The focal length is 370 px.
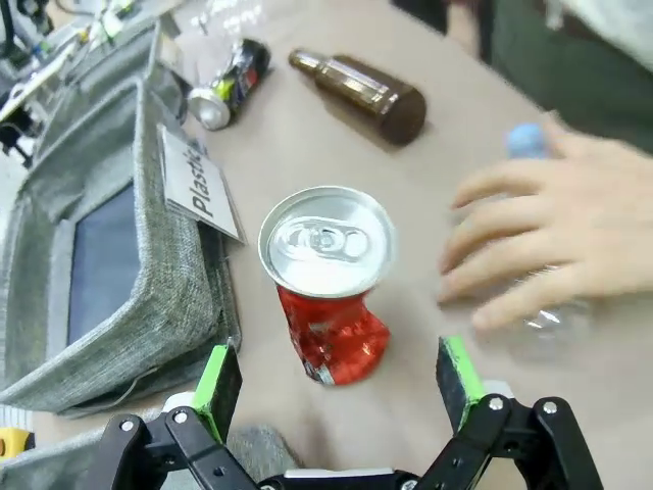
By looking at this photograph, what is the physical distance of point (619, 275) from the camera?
5.55 inches

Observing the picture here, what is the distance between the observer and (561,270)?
0.520ft

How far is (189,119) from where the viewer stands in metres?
0.450

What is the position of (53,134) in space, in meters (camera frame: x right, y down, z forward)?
(-0.438, -0.187, 0.456)

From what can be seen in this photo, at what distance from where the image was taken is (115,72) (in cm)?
56.4

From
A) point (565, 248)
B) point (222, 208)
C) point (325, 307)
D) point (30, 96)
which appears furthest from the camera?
point (30, 96)

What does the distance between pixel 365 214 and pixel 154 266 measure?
122 millimetres

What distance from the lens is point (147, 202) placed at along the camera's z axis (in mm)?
212

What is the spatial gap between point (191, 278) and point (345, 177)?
16.0 cm

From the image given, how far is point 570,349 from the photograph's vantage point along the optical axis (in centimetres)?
19.4

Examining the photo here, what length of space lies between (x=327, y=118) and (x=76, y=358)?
0.313m

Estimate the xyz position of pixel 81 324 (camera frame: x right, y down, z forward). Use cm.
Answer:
(-24.5, 7.2, 30.6)

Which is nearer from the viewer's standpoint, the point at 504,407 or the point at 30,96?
the point at 504,407

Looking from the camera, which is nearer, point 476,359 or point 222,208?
point 476,359

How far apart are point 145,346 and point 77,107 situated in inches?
23.18

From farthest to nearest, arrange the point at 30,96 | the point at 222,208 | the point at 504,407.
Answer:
1. the point at 30,96
2. the point at 222,208
3. the point at 504,407

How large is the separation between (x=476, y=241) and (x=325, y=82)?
229mm

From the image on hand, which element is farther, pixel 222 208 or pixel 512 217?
pixel 222 208

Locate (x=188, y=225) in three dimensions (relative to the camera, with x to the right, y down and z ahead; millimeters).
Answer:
(-100, -19, 252)

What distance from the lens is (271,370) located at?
0.802 feet

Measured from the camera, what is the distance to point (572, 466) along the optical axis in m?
0.065

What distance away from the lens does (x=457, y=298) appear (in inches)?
9.09

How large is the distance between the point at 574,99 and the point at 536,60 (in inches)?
2.49
